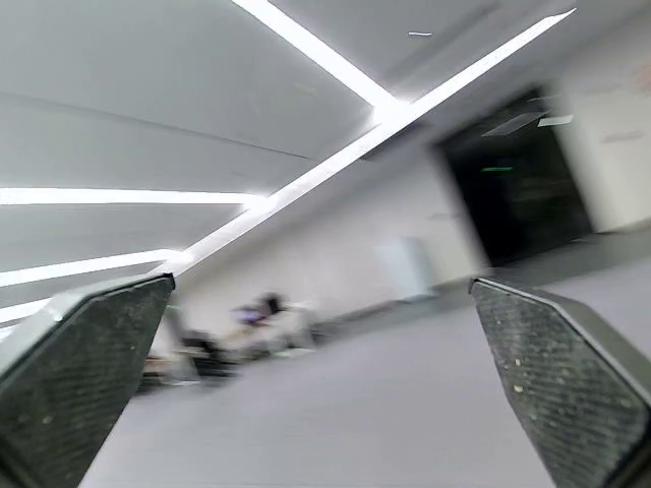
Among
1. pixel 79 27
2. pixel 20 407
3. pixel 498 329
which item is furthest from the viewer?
pixel 79 27

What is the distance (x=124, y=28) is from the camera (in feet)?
5.050

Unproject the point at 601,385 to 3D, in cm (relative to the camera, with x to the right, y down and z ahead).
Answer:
(6.1, 2.7, 6.8)

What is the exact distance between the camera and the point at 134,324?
0.082 m

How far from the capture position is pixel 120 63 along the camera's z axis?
170.4cm

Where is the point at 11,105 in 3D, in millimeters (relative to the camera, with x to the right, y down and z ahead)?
(-1730, -874, 1665)

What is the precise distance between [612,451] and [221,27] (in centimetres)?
222.8

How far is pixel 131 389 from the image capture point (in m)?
0.085

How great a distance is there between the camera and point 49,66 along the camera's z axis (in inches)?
61.38

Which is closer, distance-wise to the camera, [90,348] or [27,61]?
[90,348]

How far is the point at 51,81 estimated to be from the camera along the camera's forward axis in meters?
1.643

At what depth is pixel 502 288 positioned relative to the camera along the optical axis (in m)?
0.085

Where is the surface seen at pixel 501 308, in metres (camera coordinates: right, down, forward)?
(0.049, 0.013, 0.086)

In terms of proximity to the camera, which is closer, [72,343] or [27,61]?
[72,343]

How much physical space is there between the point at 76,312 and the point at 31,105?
2473mm

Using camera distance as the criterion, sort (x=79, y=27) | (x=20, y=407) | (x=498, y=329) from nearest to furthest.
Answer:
(x=20, y=407) < (x=498, y=329) < (x=79, y=27)

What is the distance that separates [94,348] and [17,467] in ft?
0.094

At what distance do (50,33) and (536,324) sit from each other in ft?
7.152

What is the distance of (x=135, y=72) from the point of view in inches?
70.57

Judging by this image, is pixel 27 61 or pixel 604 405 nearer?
pixel 604 405

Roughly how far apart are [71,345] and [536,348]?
113 mm

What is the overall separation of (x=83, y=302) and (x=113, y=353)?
15mm

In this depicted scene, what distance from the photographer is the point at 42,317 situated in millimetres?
72
